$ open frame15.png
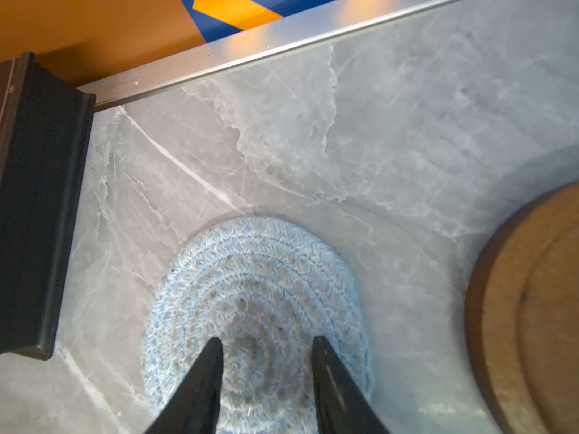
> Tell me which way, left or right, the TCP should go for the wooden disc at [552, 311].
right
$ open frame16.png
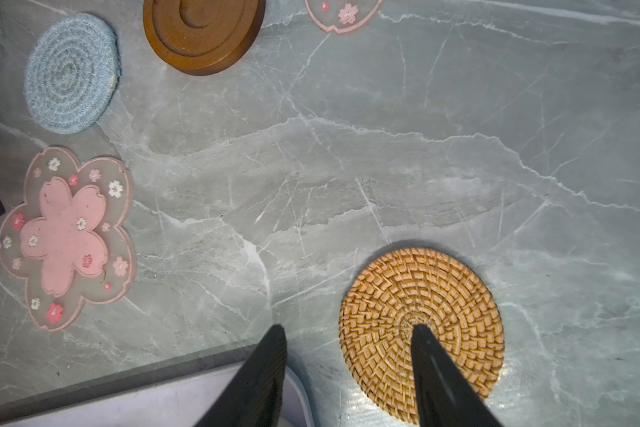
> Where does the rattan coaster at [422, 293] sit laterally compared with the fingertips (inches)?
1.9 inches right
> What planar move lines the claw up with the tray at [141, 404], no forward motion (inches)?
6.7 inches left, 6.2 inches down
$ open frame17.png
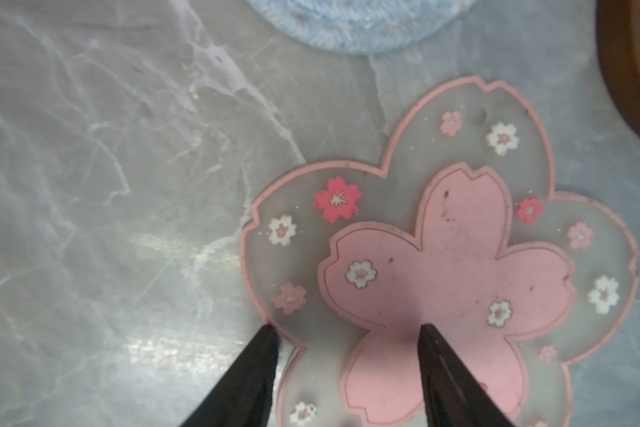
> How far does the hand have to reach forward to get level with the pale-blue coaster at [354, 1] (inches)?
~1.5 inches
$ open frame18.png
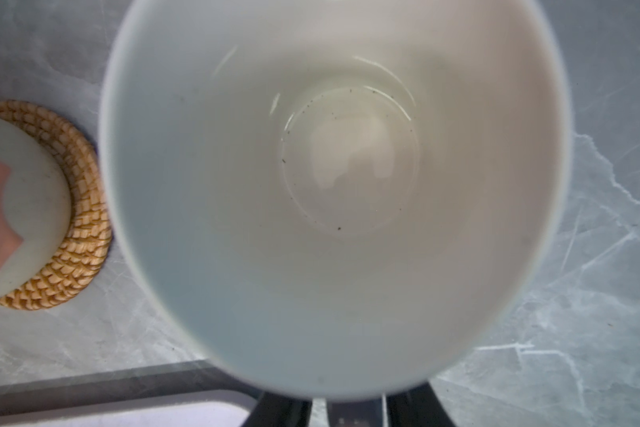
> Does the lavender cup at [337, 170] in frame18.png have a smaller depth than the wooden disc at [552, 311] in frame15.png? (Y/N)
N
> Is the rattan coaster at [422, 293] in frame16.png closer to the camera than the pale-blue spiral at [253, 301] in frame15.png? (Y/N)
N
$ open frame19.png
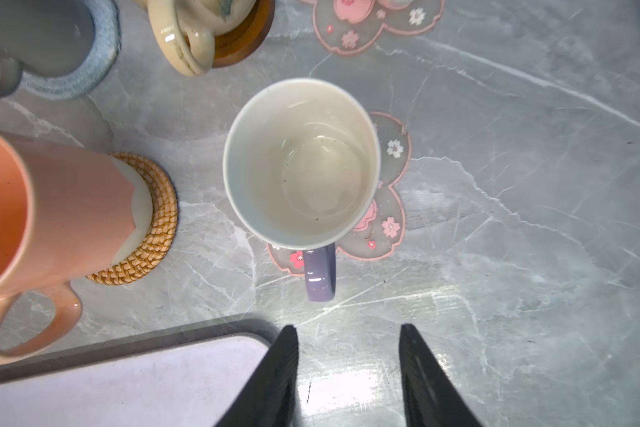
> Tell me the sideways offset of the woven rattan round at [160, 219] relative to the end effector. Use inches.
6.5 inches left
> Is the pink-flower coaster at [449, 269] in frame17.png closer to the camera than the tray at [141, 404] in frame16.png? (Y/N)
Y
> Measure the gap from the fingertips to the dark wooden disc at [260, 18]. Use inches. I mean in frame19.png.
~9.8 inches
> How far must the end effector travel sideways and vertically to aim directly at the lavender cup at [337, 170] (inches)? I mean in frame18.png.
0.2 inches left, 1.5 inches up
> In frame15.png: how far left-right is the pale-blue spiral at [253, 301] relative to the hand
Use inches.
0.3 inches left
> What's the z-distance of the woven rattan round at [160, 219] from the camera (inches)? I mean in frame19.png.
~9.1 inches
